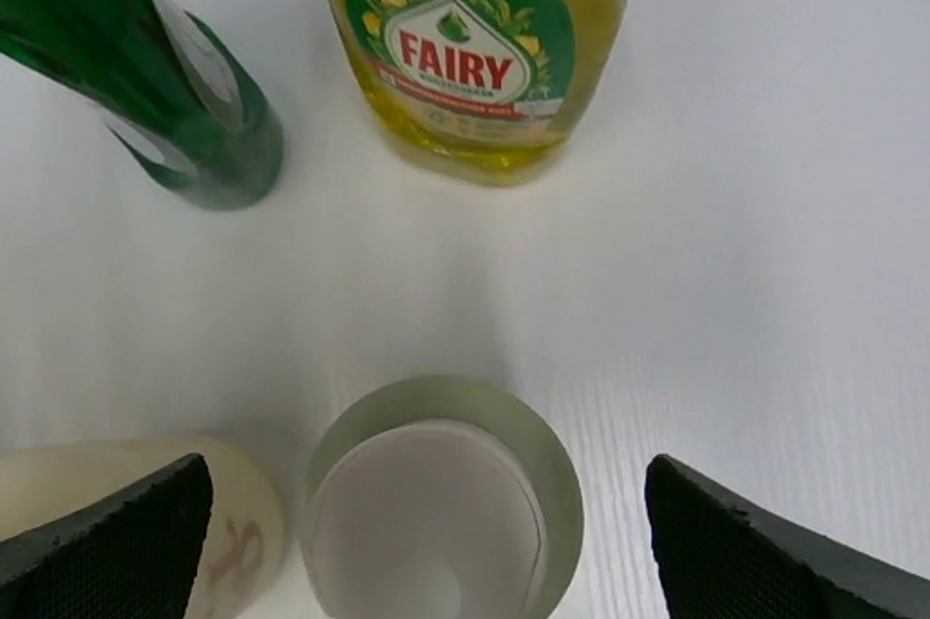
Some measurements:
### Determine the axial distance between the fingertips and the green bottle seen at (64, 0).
8.9 centimetres more.

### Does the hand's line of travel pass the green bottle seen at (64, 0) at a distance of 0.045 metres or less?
No

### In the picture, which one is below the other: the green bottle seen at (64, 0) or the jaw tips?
The jaw tips appear below the green bottle seen at (64, 0) in the picture.

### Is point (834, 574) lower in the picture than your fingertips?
Yes.

